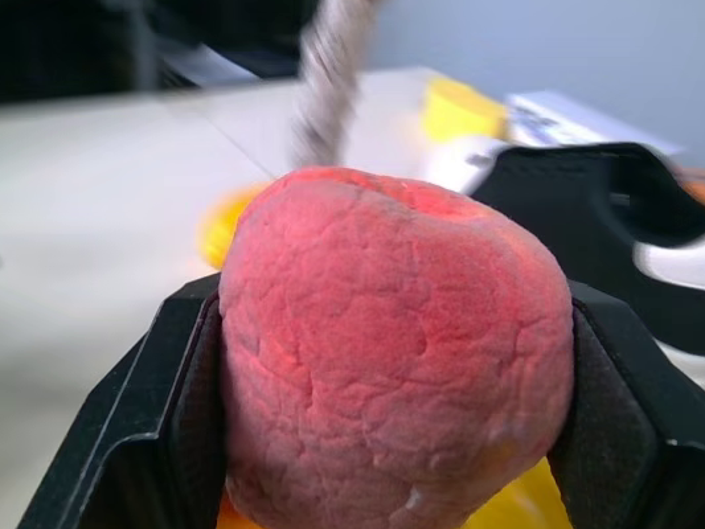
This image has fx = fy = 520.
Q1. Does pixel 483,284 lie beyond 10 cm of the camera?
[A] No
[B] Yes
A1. A

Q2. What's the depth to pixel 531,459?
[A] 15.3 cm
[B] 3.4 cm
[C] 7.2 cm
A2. C

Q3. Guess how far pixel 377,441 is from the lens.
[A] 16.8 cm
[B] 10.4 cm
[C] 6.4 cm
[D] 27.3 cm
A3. C

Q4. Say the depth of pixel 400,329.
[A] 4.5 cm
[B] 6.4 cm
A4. B

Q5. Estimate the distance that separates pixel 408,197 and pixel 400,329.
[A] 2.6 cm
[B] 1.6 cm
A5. A

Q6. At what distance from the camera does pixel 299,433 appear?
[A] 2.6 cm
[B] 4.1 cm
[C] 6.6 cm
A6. C

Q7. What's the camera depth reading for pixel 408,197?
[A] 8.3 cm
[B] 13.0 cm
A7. A

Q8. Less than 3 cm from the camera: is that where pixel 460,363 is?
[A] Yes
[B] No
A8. B

